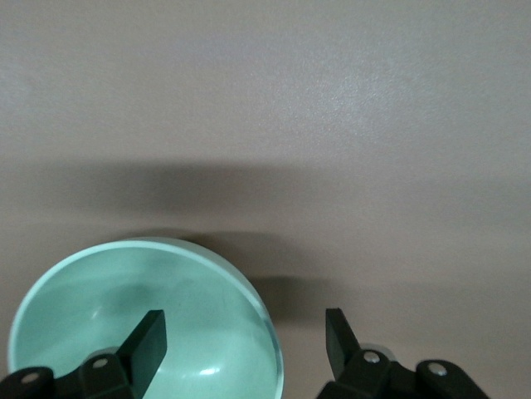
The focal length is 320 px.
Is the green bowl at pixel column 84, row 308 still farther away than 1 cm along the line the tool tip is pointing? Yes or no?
yes
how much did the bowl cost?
i can't tell the price of the bowl from a photo.
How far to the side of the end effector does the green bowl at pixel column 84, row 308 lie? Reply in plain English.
My estimate is 9.7 cm left.
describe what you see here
a shiny mint-green bowl sits at the lower left on a plain greyish-beige surface, with soft shadows stretching across behind it. two black gripper fingers with visible screws poke in from the bottom edge, and the left one overlaps the bowl. the rest of the surface looks empty.
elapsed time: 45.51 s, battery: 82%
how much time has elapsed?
45.51 s have elapsed.
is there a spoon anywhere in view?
no, there's no spoon
